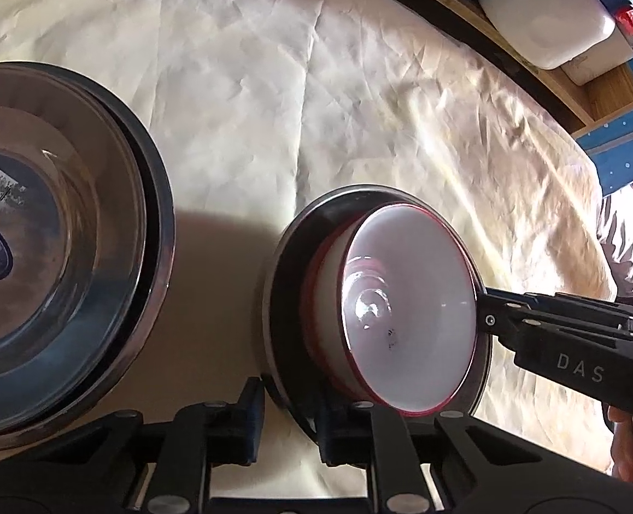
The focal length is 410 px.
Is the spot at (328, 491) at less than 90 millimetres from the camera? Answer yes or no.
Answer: No.
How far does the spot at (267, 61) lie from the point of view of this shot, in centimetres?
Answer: 23.9 centimetres.
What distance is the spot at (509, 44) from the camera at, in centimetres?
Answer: 30.9 centimetres.
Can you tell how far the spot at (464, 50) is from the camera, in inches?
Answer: 12.6 inches.
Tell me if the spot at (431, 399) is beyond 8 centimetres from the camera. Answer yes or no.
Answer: Yes.
